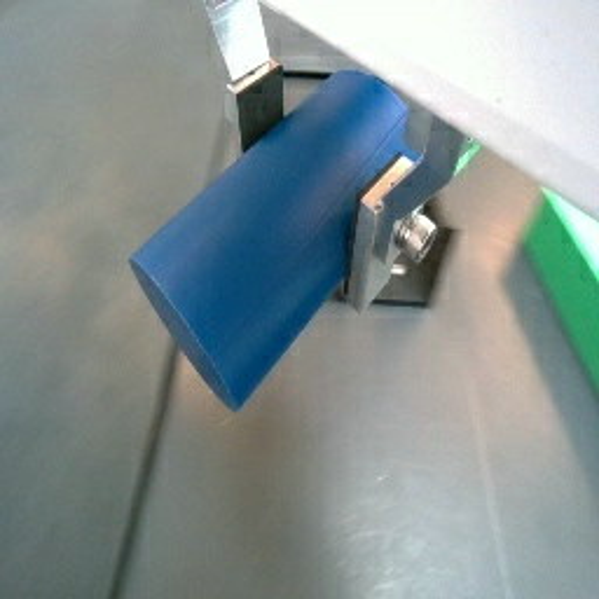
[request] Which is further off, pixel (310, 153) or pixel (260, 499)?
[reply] Pixel (260, 499) sits farther back.
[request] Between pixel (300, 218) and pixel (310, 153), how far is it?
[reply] Estimated: 19 mm.
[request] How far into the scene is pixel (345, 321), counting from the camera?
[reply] Its depth is about 326 mm.
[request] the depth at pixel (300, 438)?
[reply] It's about 278 mm away.
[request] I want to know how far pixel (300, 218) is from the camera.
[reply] Estimated at 113 mm.
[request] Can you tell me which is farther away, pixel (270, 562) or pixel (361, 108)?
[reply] Probably pixel (270, 562).
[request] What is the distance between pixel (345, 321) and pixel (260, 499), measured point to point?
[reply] Around 133 mm.
